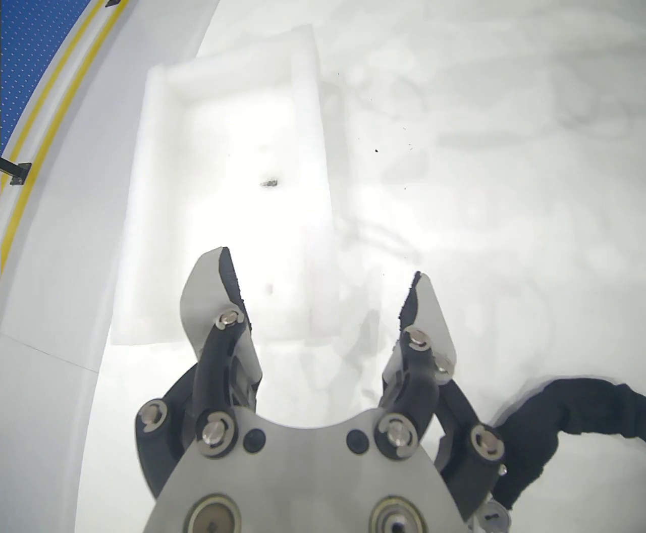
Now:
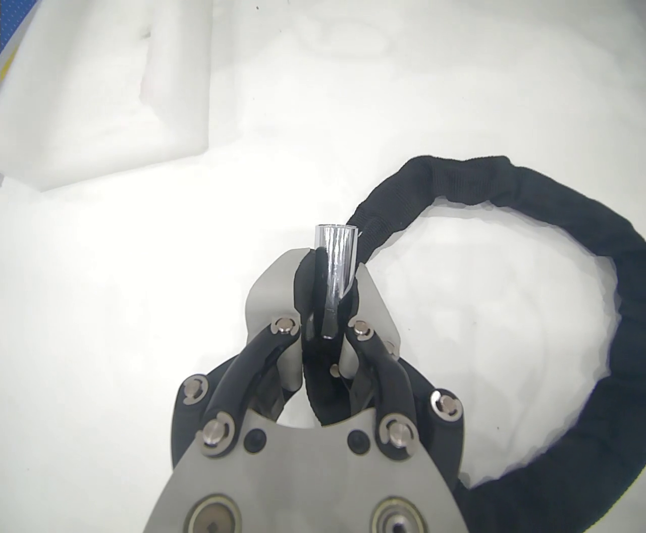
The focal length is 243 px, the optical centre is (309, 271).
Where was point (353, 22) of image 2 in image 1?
[482, 185]
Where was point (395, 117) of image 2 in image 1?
[531, 315]
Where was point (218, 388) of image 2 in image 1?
on the gripper
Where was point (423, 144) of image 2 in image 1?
[557, 349]
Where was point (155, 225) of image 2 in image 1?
[291, 404]
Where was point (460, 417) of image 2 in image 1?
on the gripper
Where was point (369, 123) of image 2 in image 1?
[505, 320]
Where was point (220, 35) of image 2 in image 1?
[338, 183]
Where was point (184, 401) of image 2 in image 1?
on the gripper
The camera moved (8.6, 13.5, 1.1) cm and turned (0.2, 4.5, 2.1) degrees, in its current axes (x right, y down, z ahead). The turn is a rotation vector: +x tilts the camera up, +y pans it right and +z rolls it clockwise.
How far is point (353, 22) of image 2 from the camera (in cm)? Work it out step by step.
In image 1: (482, 185)
Lens distortion: too large to triangulate
Depth by eye ≈ 18.9 cm
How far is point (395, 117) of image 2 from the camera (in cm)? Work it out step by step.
In image 1: (531, 315)
Lens distortion: too large to triangulate
Depth by eye ≈ 16.6 cm
